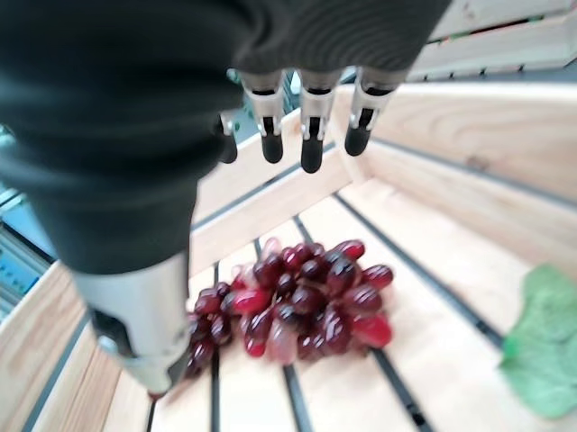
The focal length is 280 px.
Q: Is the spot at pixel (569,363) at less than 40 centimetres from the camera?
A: Yes.
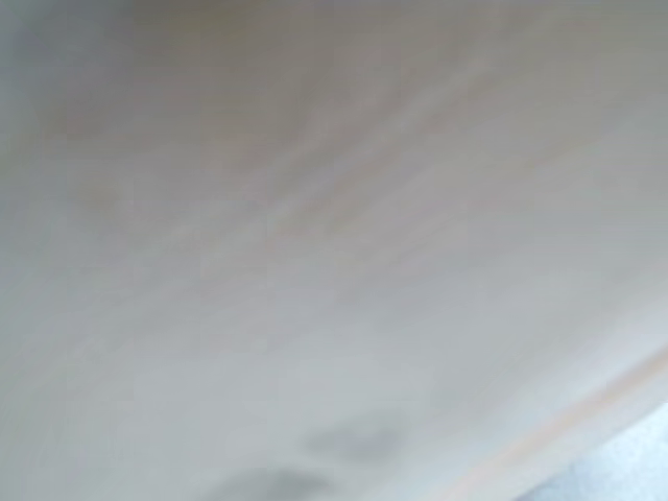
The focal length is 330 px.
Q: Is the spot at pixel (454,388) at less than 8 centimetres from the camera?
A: No.
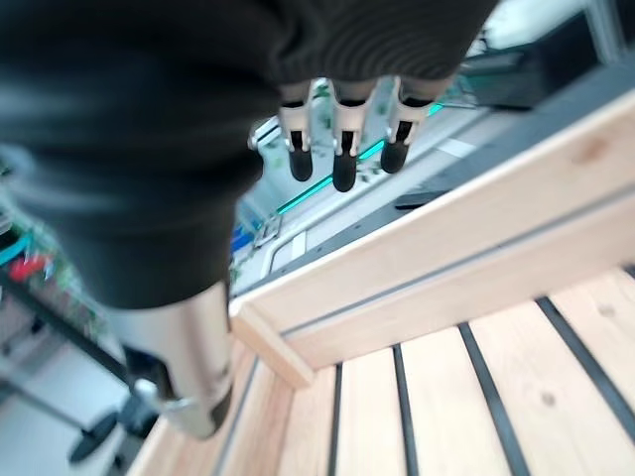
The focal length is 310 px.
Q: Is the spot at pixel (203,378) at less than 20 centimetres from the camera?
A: Yes.
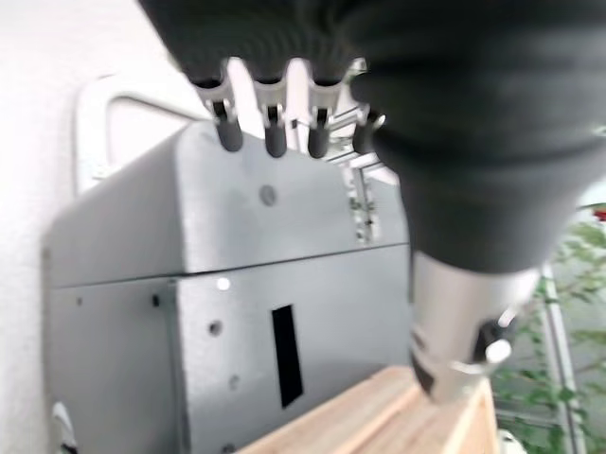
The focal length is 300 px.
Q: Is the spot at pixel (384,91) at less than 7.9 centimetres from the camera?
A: Yes.
